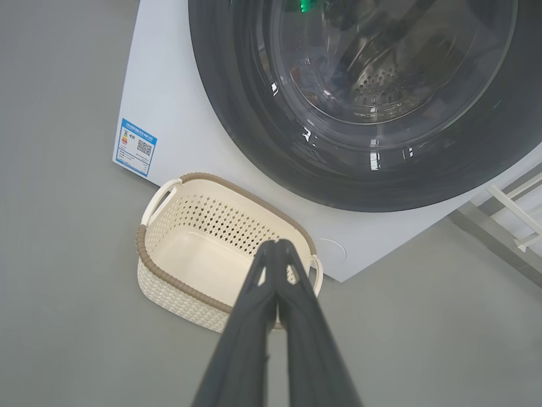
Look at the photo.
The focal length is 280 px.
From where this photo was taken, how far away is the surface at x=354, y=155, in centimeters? About 42.1cm.
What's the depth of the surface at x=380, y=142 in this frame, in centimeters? About 41.1cm.
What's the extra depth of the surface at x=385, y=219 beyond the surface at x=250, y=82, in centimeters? About 13.2cm.
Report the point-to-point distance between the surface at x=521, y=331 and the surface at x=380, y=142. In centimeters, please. About 116.0cm.
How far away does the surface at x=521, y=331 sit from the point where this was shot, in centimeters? About 100.1cm.
